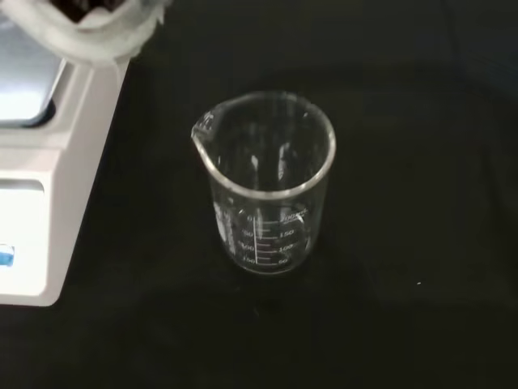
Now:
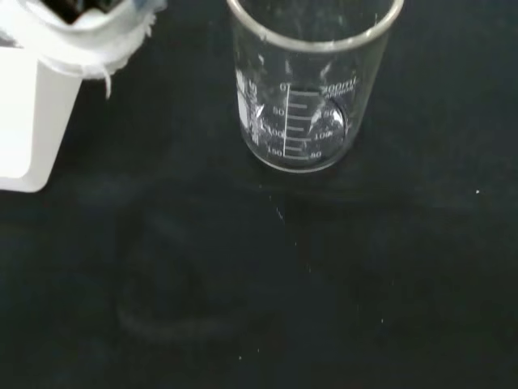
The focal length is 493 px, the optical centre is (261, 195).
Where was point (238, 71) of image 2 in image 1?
[215, 203]
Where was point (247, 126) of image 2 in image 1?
[225, 240]
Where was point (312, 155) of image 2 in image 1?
[280, 261]
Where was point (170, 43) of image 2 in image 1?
[160, 167]
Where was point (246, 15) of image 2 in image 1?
[217, 171]
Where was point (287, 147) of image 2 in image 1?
[258, 257]
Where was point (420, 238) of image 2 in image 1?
[373, 328]
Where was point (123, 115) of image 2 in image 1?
[122, 232]
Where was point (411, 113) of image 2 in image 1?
[361, 219]
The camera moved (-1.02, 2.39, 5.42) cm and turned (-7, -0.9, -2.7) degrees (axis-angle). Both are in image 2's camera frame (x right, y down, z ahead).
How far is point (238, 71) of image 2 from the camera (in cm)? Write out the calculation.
Match in image 1: (215, 203)
Lens distortion: small
With the camera's turn undone = (215, 203) rotated by (7, 0.9, 2.7) degrees = (224, 141)
Disparity in y = 141 − 71 = 70 px
Pixels from centre = 141 − 195 = -54 px
Depth = (focal length × move down − pixels from centre × move ahead) ÷ disparity = (493 × 2.39 − (-54) × 5.42) ÷ 70 = (1178.27 − (-292.68)) ÷ 70 = 1470.95 ÷ 70 = 21.0 cm
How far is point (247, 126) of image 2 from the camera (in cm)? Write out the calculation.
Match in image 1: (225, 240)
Lens distortion: small
With the camera's turn undone = (225, 240) rotated by (7, 0.9, 2.7) degrees = (232, 178)
Disparity in y = 178 − 126 = 52 px
Pixels from centre = 178 − 195 = -17 px
Depth = (focal length × move down − pixels from centre × move ahead) ÷ disparity = (493 × 2.39 − (-17) × 5.42) ÷ 52 = (1178.27 − (-92.14)) ÷ 52 = 1270.41 ÷ 52 = 24.4 cm
